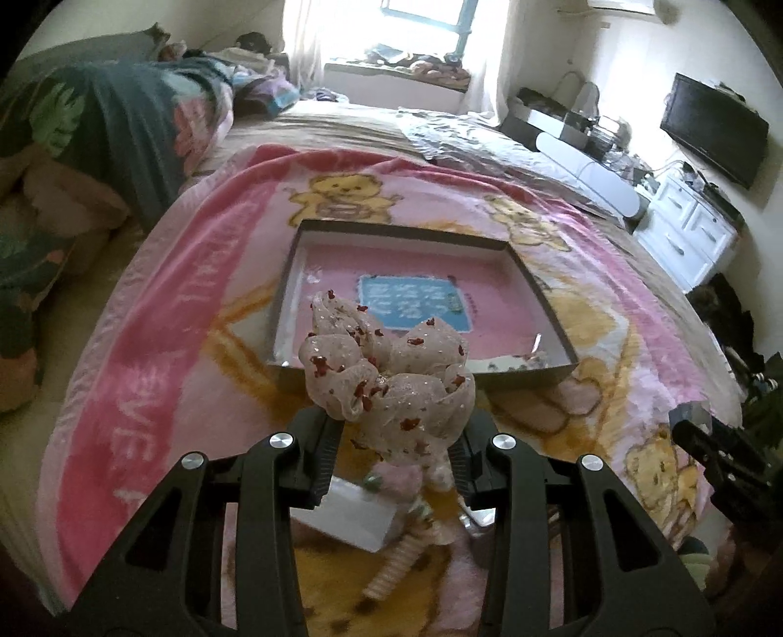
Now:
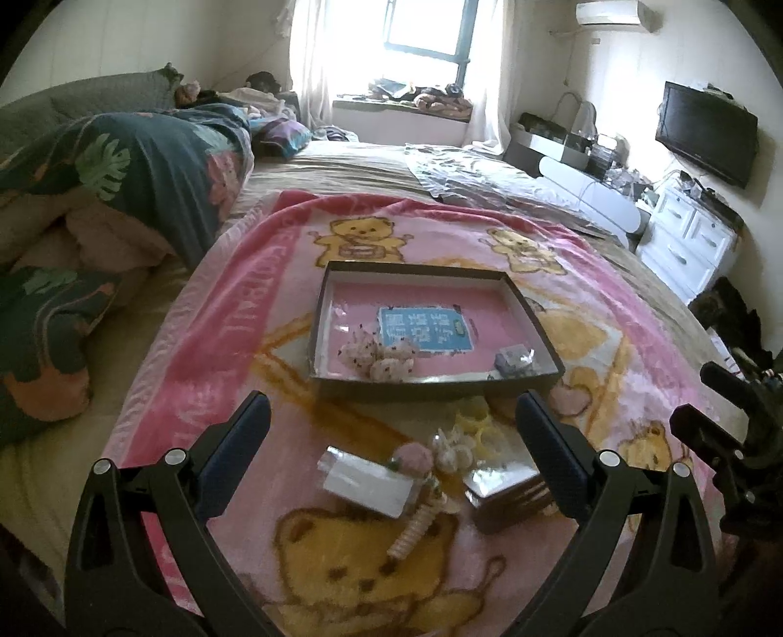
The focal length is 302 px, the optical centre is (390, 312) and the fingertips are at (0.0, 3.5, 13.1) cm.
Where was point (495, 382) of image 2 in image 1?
[498, 375]
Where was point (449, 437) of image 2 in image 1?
[440, 446]
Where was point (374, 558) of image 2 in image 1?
[349, 596]
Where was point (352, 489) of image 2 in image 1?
[319, 515]
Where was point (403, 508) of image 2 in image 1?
[383, 541]
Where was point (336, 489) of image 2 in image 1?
[298, 514]
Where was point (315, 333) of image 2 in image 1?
[279, 304]
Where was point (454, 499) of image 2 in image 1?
[447, 525]
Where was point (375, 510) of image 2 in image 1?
[347, 543]
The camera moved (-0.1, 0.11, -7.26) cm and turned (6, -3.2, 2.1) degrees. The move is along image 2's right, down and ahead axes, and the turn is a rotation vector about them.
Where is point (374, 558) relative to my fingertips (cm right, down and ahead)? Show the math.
Same point in image 1: (349, 596)
Lens distortion: too large to triangulate
Depth by eye: about 18.3 cm
Right of the camera: about -1.3 cm
Down from the camera: about 19.9 cm
From the fingertips = (right, down, depth) - fingertips = (-1.3, 19.9, 18.3) - (0.0, 3.5, 13.1) = (-1.3, 16.4, 5.2) cm
Between the fingers? no
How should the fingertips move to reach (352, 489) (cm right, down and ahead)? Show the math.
Same point in image 1: (319, 515)
Lens distortion: too large to triangulate
Depth by eye: about 21.8 cm
Right of the camera: about -3.2 cm
Down from the camera: about 14.7 cm
From the fingertips = (right, down, depth) - fingertips = (-3.2, 14.7, 21.8) - (0.0, 3.5, 13.1) = (-3.2, 11.2, 8.7) cm
Between the fingers? no
